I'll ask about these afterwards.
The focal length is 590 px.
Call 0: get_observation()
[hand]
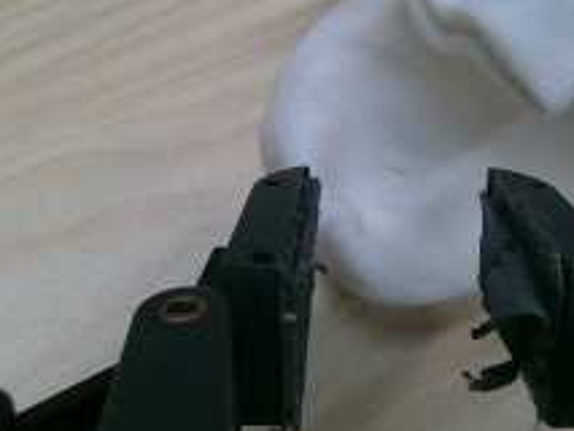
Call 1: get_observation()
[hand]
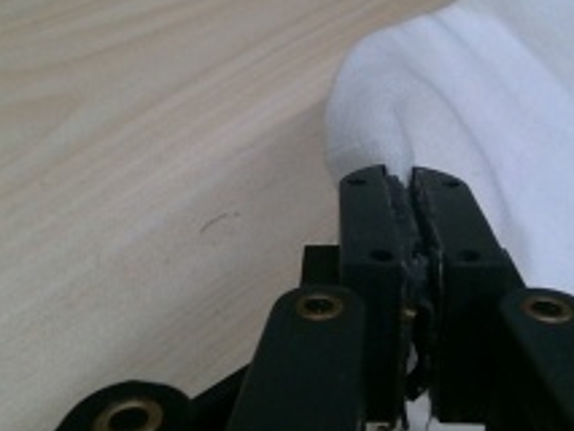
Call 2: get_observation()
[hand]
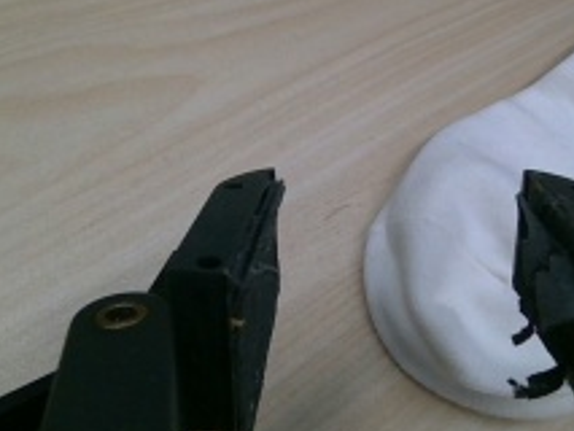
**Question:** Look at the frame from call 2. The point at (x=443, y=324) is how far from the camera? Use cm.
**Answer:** 14.0 centimetres.

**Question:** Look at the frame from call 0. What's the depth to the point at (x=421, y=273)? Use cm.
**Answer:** 10.9 centimetres.

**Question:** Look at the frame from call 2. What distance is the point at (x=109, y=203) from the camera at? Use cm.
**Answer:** 15.4 centimetres.

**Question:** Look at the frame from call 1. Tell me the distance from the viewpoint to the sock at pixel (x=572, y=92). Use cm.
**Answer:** 15.7 centimetres.

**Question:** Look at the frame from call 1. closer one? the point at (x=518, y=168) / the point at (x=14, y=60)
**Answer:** The point at (x=518, y=168).

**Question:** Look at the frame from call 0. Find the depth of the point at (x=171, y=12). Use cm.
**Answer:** 15.7 centimetres.

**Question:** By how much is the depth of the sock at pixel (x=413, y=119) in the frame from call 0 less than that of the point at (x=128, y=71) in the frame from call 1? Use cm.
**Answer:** 8.2 centimetres.

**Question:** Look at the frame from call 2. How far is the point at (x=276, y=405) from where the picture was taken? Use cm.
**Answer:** 13.3 centimetres.

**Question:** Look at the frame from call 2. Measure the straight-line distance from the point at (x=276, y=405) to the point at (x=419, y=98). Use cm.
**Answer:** 10.9 centimetres.

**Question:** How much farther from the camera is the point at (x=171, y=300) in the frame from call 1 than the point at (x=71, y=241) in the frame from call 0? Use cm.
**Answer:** 3.3 centimetres.

